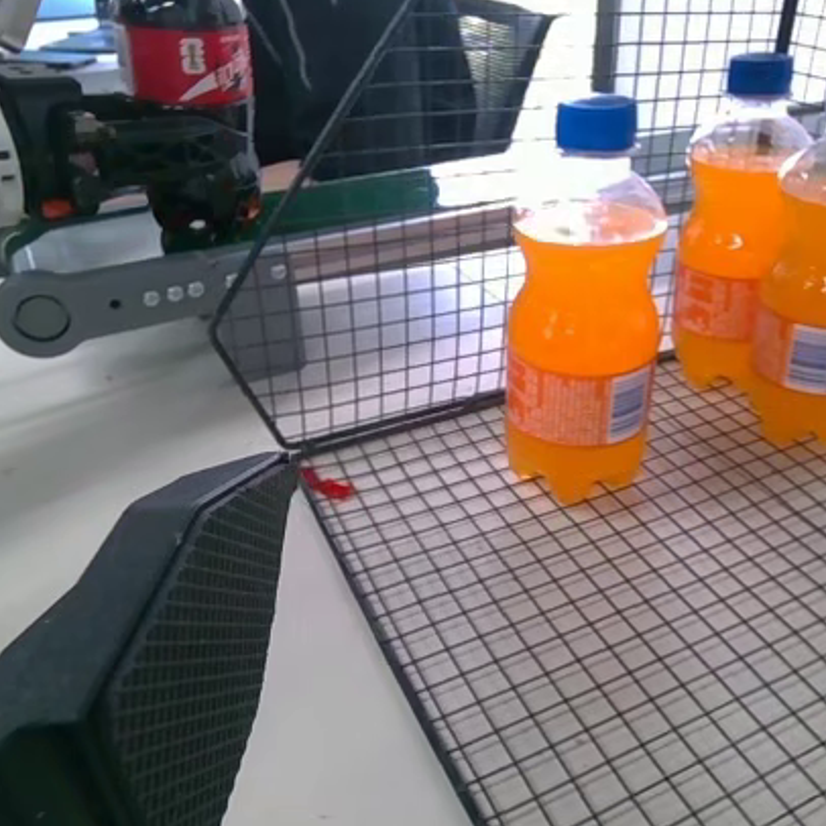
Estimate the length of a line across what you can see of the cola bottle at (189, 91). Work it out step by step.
Real span: about 5.4 cm
Edges: (143, 101), (250, 79)
Apparent span = sqrt((250 - 143)^2 + (101 - 79)^2) = 109 px
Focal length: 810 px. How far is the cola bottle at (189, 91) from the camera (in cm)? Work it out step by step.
Depth = focal length * real span / apparent span = 810 * 5.4 / 109 = 40.1 cm
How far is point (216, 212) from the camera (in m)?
0.41
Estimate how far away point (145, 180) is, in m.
0.38
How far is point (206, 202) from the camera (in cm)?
40.8
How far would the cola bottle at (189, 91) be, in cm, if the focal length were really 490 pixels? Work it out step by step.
Depth = focal length * real span / apparent span = 490 * 5.4 / 109 = 24.3 cm
